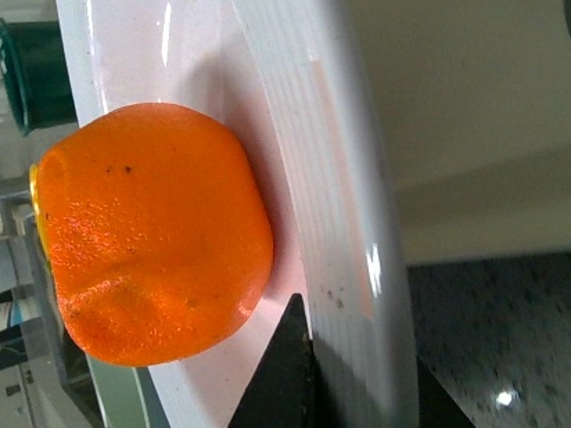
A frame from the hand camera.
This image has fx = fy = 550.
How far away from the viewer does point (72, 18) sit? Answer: Approximately 207 millimetres
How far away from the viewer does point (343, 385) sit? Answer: Approximately 73 millimetres
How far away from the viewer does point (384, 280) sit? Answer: Approximately 60 millimetres
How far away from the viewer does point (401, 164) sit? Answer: Approximately 150 millimetres
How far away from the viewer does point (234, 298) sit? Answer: Approximately 140 millimetres
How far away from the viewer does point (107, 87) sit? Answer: Approximately 214 millimetres
